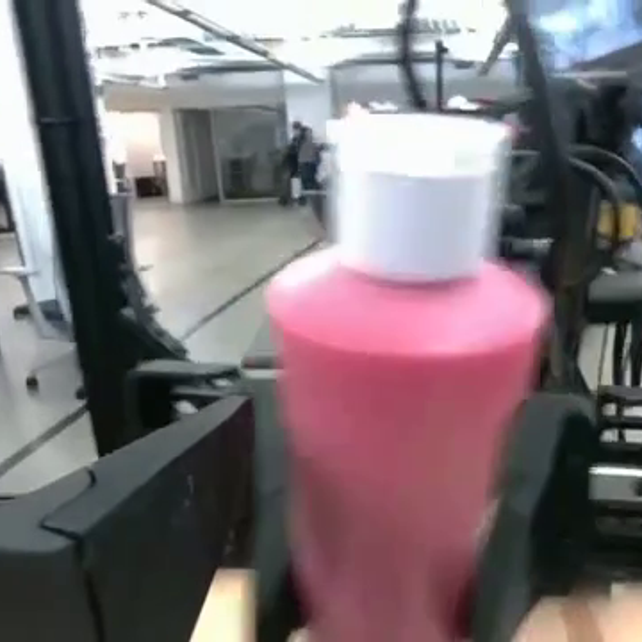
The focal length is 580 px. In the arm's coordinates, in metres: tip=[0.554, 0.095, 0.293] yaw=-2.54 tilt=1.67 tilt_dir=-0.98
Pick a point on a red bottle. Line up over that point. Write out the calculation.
Red bottle: at (403, 357)
Where the gripper would land: (454, 564)
Gap right in the picture ≈ -0.009 m
Gap up in the picture ≈ -0.019 m, after correcting for the viewing angle (in raw pixels, the point is above the landing spot)
Picture right, in the arm's axes = (cos(yaw), sin(yaw)) = (cos(-2.54), sin(-2.54)) = (-0.824, -0.566)
Picture up, in the arm's axes = (-sin(yaw), cos(yaw)) = (0.566, -0.824)
Move = gap right × picture right + gap up × picture up = -0.009 × (-0.824, -0.566) + (-0.019) × (0.566, -0.824) = (-0.003, 0.021) m
New position = tip + move = (0.554, 0.095) + (-0.003, 0.021) = (0.551, 0.116) m
Distance to move = √((-0.003)² + 0.021²) = 0.021 m
Lined up to begin with (within 0.02 m)? 0.021 ≥ 0.02, so no
